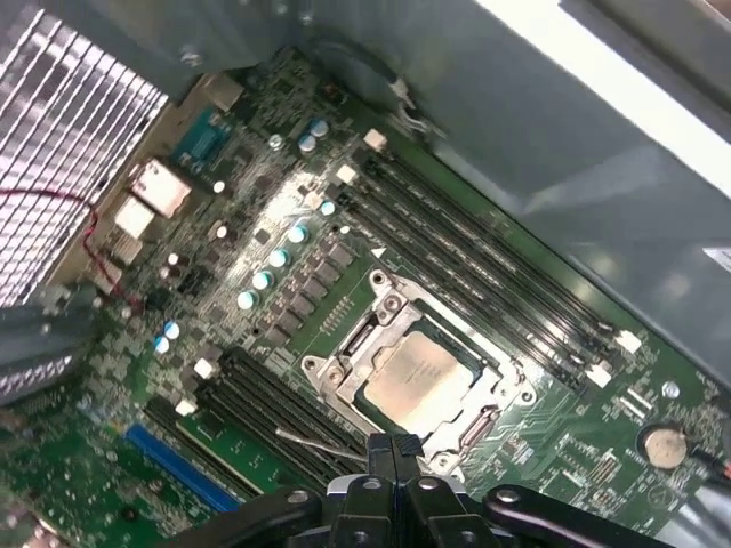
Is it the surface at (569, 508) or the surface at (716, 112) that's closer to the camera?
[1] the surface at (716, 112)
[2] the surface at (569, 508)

[1] the surface at (716, 112)

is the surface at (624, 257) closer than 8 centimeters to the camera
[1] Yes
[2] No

[2] No

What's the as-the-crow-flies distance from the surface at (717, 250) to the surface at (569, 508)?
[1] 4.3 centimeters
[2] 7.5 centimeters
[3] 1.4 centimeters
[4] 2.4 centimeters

[2] 7.5 centimeters

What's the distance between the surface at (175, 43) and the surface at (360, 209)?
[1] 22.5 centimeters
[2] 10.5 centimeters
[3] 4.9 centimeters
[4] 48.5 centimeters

[2] 10.5 centimeters

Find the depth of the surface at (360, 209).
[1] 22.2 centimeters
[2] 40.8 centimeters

[1] 22.2 centimeters

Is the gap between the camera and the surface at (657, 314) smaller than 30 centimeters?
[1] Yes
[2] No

[1] Yes

